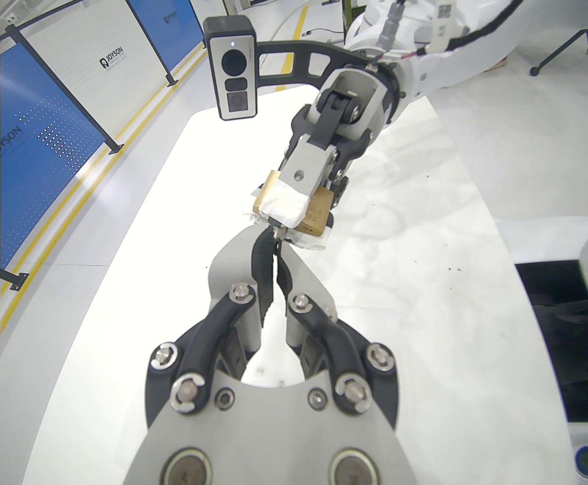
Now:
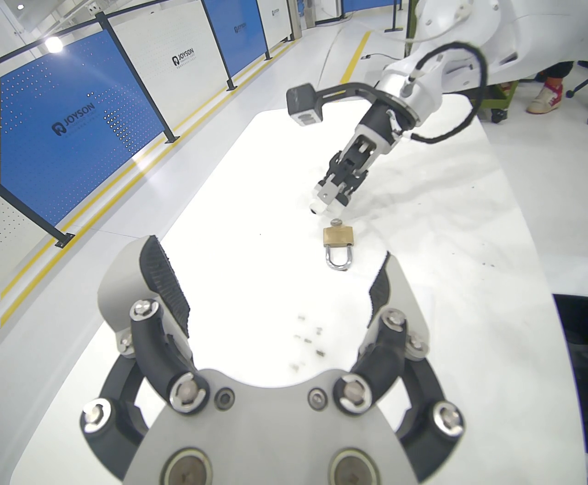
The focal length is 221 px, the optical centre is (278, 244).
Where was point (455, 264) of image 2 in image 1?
[420, 273]
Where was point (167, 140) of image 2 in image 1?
[111, 151]
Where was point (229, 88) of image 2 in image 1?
[170, 83]
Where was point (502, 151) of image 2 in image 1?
[451, 115]
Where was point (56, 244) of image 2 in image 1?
[11, 288]
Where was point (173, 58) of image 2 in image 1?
[101, 60]
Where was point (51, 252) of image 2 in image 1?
[7, 298]
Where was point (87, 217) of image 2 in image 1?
[38, 252]
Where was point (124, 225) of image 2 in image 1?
[79, 253]
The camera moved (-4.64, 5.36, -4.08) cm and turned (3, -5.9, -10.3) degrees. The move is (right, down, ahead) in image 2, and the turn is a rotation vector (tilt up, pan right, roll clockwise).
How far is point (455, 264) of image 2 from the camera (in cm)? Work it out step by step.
Same point in image 1: (420, 273)
Lens distortion: too large to triangulate
Depth by eye: about 27.4 cm
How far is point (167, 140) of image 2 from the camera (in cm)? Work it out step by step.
Same point in image 1: (111, 151)
Lens distortion: too large to triangulate
Depth by eye: about 237.8 cm
